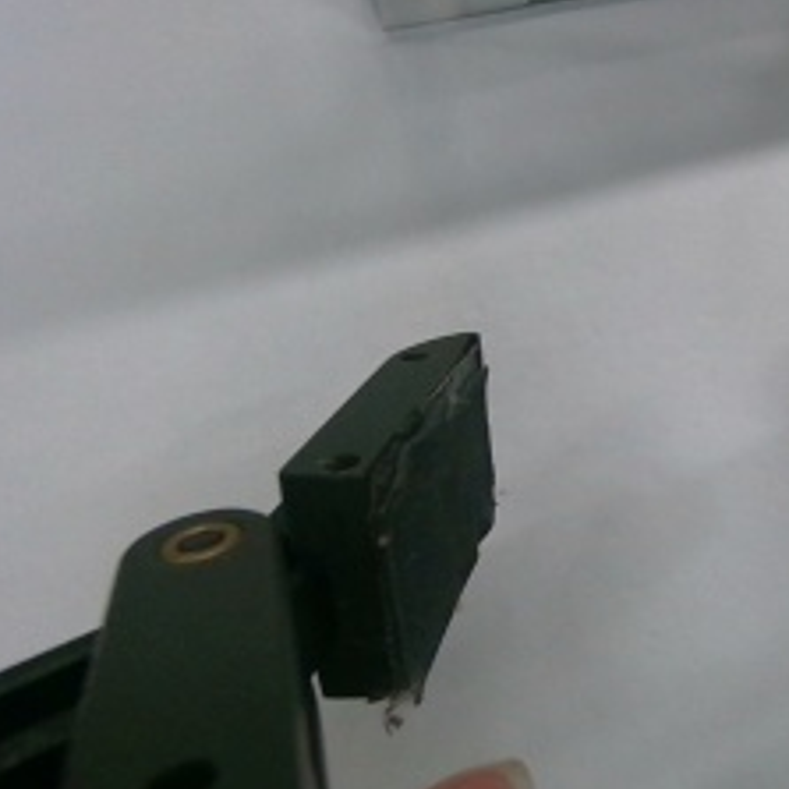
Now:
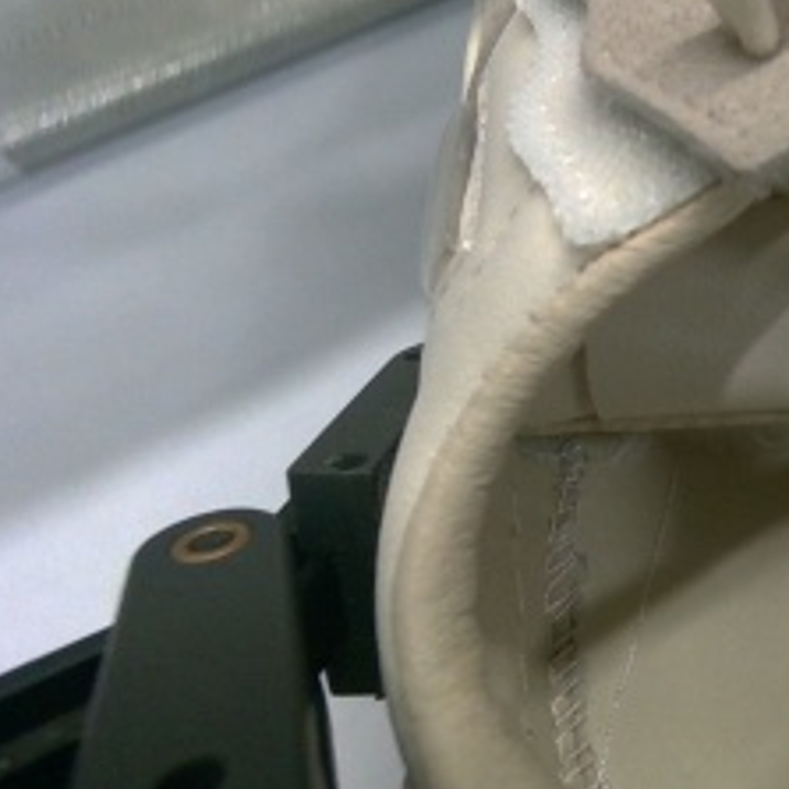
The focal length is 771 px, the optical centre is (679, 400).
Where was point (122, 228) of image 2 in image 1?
[590, 50]
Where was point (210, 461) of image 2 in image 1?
[659, 203]
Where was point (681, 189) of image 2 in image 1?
moved
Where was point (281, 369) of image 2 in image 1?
[706, 158]
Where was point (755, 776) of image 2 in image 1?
out of view
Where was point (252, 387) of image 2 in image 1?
[687, 164]
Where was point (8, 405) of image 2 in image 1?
[516, 140]
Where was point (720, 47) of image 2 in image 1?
moved
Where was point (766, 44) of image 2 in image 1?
moved
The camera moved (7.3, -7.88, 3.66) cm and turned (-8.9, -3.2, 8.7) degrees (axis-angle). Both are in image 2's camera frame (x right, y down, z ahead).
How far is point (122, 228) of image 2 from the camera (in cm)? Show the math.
In image 1: (590, 50)
Lens distortion: small
With the camera's turn undone = (590, 50) rotated by (8.9, 3.2, -8.7) degrees = (562, -87)
Shift in x = 562 − 122 = 440 px
Pixels from centre = 562 − 679 = -117 px
Depth = (focal length × move right − pixels from centre × move ahead) ÷ shift = (771 × 7.3 − (-117) × 3.66) ÷ 440 = (5628.3 − (-428.22)) ÷ 440 = 6056.52 ÷ 440 = 13.8 cm
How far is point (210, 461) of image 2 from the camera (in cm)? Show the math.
In image 1: (659, 203)
Lens distortion: small
With the camera's turn undone = (659, 203) rotated by (8.9, 3.2, -8.7) degrees = (662, 72)
Shift in x = 662 − 210 = 452 px
Pixels from centre = 662 − 679 = -17 px
Depth = (focal length × move right − pixels from centre × move ahead) ÷ shift = (771 × 7.3 − (-17) × 3.66) ÷ 452 = (5628.3 − (-62.22)) ÷ 452 = 5690.52 ÷ 452 = 12.6 cm
